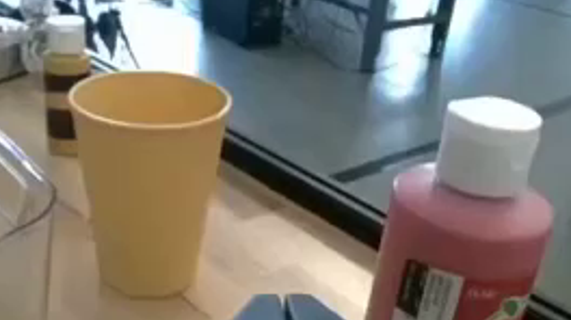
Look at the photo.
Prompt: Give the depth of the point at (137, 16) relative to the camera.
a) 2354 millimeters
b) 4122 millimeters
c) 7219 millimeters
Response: b

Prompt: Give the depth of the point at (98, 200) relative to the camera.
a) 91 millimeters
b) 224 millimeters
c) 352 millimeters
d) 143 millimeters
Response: c

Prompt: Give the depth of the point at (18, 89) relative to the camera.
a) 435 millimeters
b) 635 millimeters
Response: b

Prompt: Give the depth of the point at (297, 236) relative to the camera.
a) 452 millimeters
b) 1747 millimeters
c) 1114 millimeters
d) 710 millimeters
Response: a

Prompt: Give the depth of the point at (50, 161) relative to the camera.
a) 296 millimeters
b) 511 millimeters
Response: b

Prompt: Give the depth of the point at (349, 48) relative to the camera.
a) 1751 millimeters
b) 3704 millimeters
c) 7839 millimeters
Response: b

